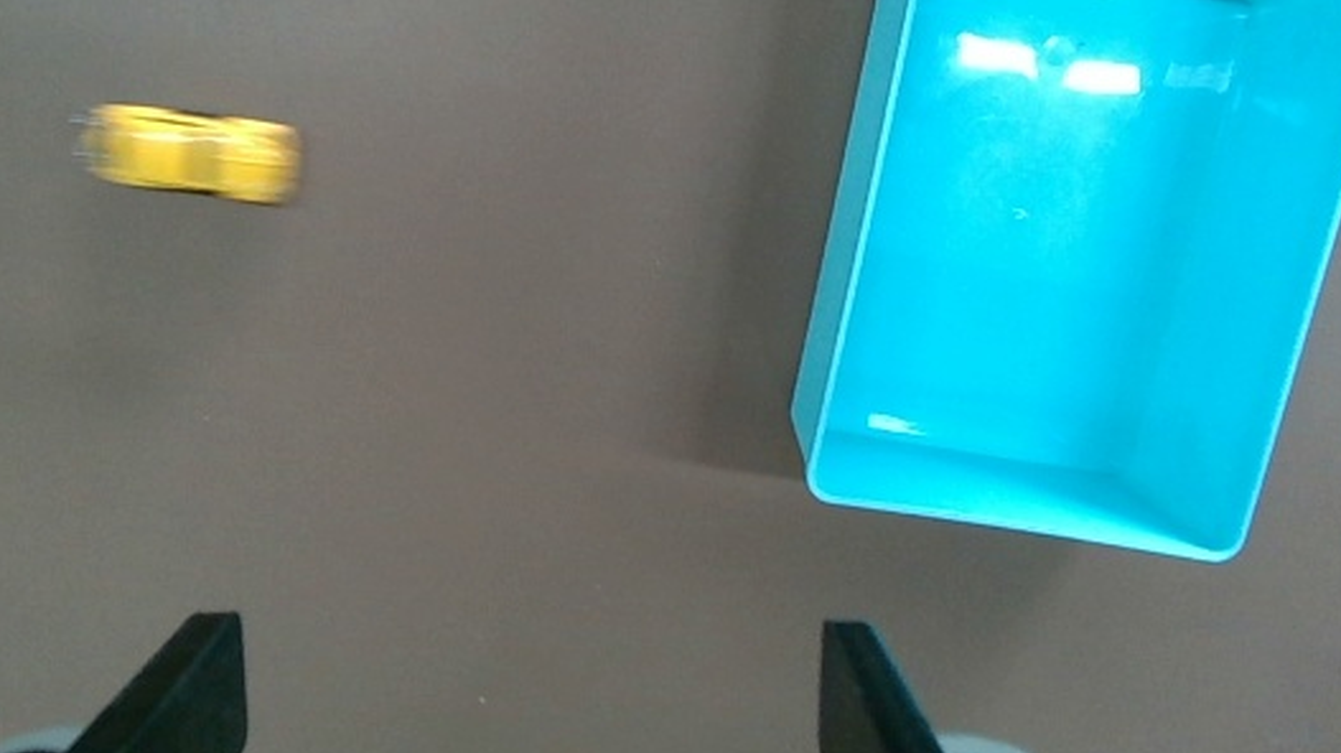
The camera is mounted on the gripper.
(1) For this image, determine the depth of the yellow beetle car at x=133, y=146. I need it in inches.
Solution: 20.4 inches
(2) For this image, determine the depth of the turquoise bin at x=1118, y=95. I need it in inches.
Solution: 22.9 inches
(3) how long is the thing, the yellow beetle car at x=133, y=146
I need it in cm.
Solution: 13.0 centimetres
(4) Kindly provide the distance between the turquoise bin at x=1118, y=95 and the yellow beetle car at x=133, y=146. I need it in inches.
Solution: 22.0 inches
